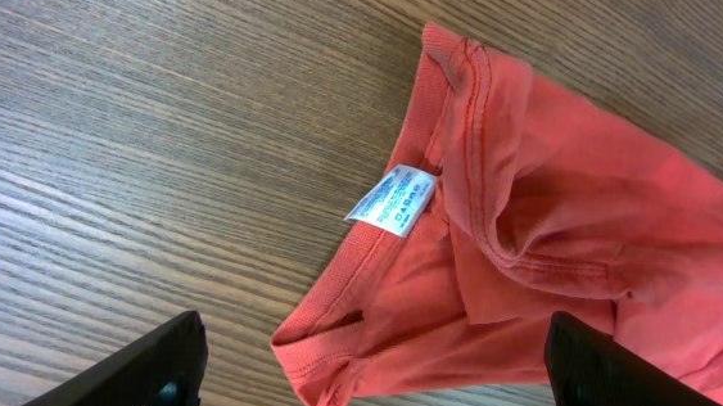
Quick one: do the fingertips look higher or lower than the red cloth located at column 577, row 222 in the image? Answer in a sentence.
In the image, the fingertips appear lower than the red cloth located at column 577, row 222.

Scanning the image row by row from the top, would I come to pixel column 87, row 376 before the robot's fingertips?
No.

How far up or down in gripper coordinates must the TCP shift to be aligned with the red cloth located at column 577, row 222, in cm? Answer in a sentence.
The up/down offset of the red cloth located at column 577, row 222 from the tool axis, in the tool frame, is 3.3 centimeters down.

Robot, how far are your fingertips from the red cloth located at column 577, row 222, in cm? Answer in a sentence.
The red cloth is located 14.4 centimeters from the end effector's fingertips.

